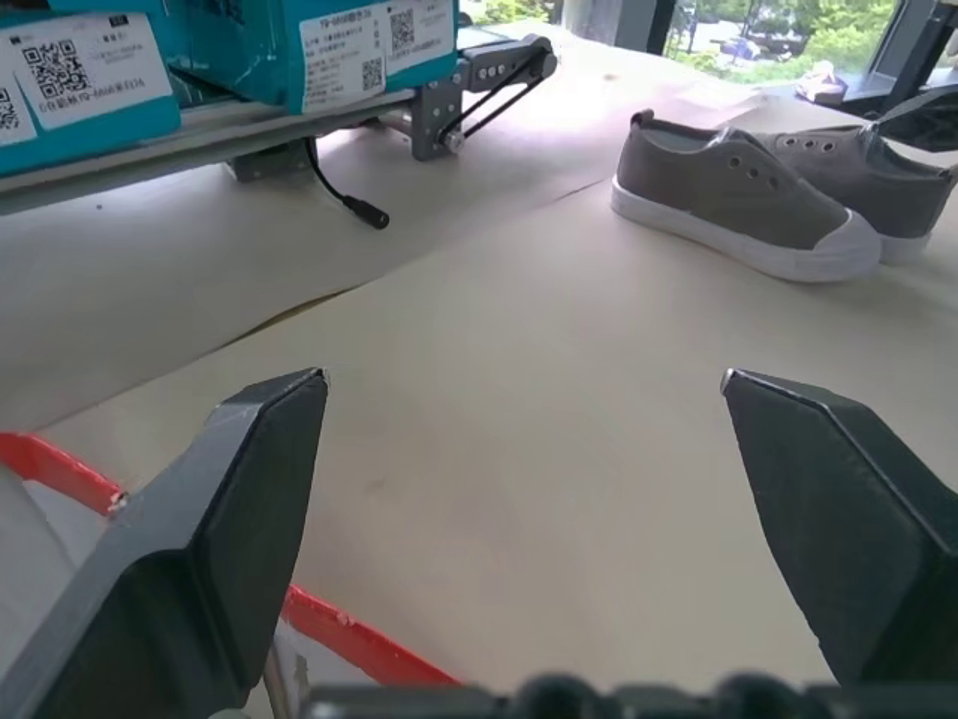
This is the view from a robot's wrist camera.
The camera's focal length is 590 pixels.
Grasp planning: width of the shoe near (713, 187)? (Unit: inches)
Answer:
2.5 inches
I need the length of the shoe near (713, 187). (Unit: inches)
Answer:
6.5 inches
In this picture, how far from the camera is the shoe near (713, 187)? (Unit: inches)
Answer:
14.1 inches
If you measured straight from the white sole near (846, 253) to the shoe near (713, 187) with a ruler, what would you get? (Unit: inches)
Answer:
3.4 inches
